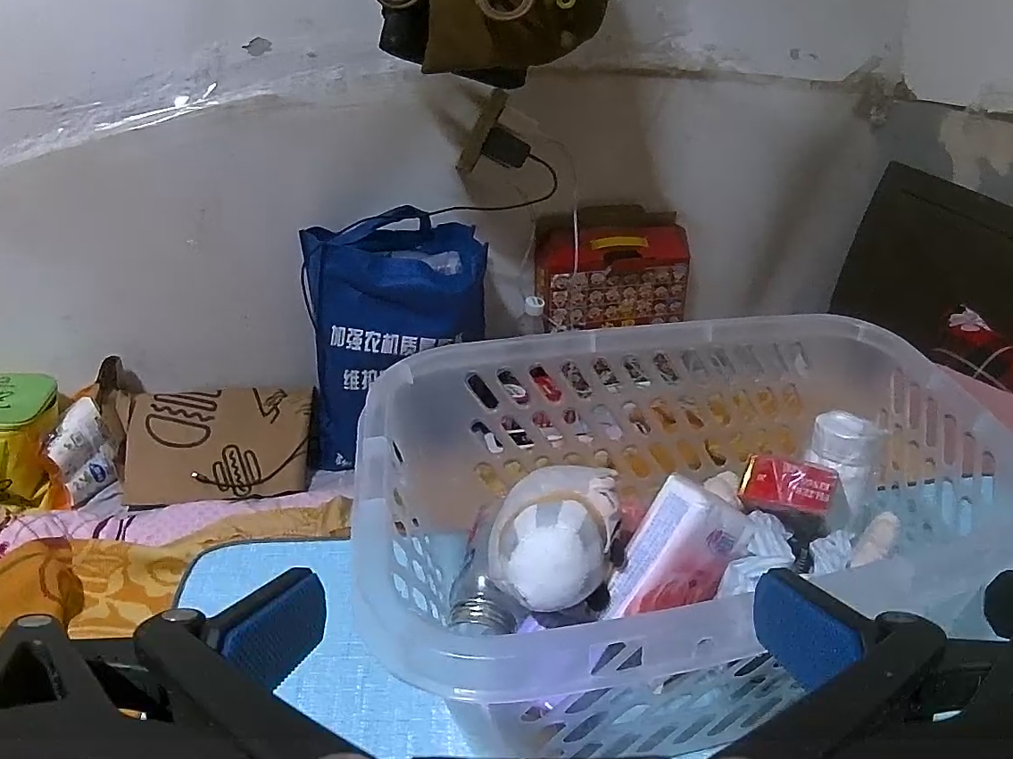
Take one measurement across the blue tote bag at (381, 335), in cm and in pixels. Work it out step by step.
Physical span ~ 24.6 cm
Edges: (316, 342), (484, 326)
Apparent span = sqrt((484 - 316)**2 + (342 - 326)**2) = 169 px
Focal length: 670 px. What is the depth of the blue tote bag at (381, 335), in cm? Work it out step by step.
Depth = focal length * physical span / apparent span = 670 * 24.6 / 169 = 97.5 cm
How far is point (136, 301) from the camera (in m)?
0.888
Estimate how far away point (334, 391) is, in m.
0.939
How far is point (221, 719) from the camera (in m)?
0.065
